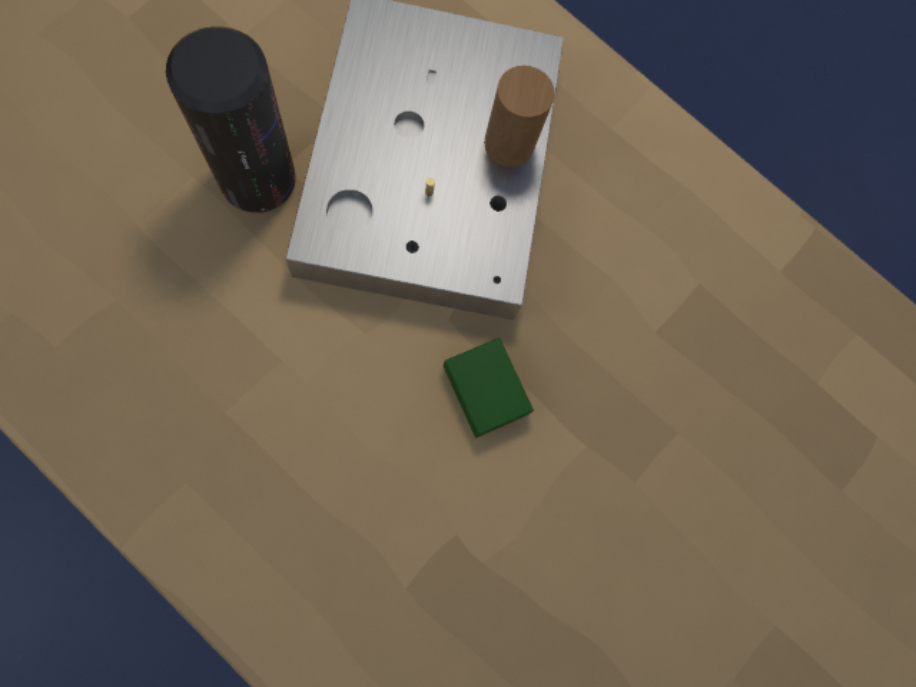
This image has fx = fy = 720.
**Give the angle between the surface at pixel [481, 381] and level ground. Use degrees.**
0°

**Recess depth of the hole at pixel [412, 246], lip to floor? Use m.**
0.017m

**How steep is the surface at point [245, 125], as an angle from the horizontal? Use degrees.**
90°

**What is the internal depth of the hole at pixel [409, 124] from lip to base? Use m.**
0.009m

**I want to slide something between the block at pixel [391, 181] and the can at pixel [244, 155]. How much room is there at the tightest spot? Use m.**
0.013m

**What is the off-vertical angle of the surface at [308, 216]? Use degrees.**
90°

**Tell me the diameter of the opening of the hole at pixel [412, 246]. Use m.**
0.009m

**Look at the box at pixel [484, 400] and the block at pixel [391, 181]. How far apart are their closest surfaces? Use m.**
0.019m

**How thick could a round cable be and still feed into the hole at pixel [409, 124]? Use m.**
0.021m

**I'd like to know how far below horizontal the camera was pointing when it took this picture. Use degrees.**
75°

